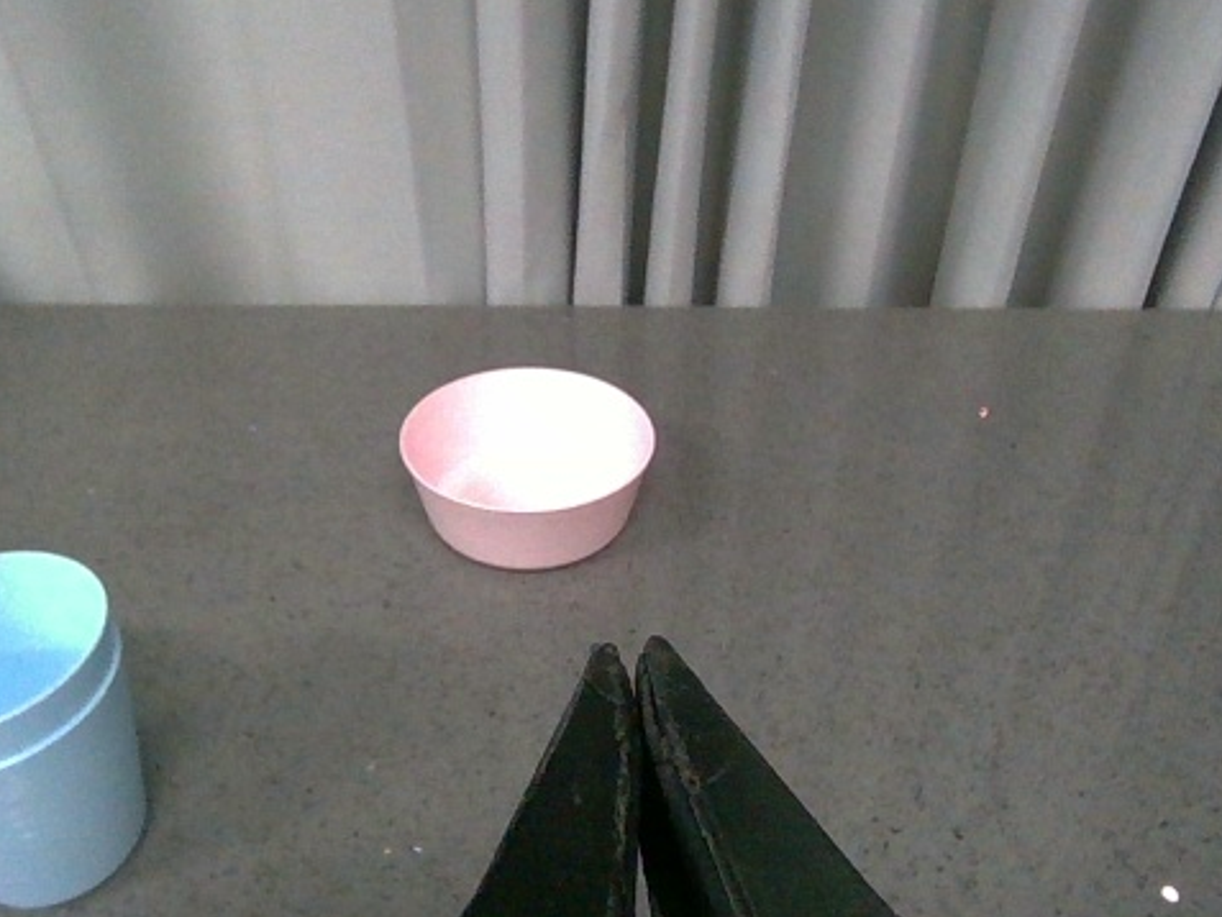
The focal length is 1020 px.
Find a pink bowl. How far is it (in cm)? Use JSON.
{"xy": [526, 459], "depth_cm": 53.6}
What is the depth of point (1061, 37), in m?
0.591
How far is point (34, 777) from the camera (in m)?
0.294
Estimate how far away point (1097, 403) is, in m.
0.604
